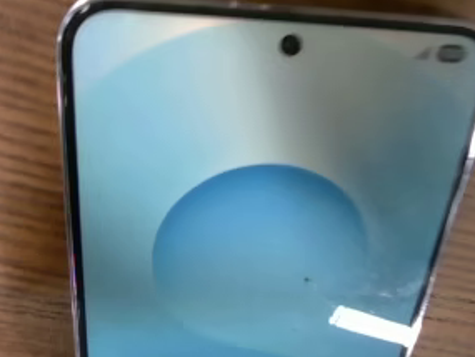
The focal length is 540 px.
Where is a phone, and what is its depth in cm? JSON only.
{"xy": [275, 125], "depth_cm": 9.1}
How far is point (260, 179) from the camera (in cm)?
9.4
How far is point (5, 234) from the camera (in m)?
0.104
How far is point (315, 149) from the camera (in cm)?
9.3
